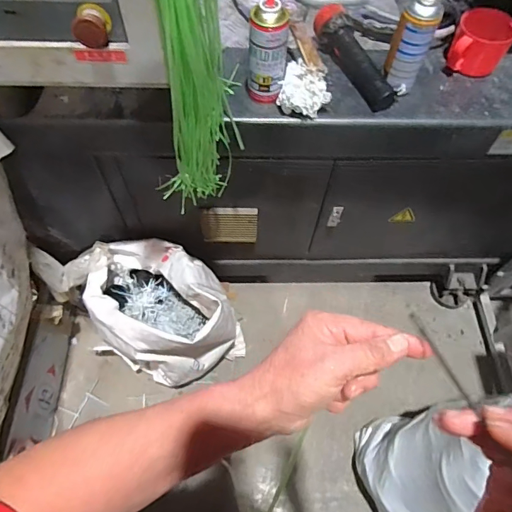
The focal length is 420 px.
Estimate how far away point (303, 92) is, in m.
0.751
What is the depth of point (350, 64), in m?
0.782
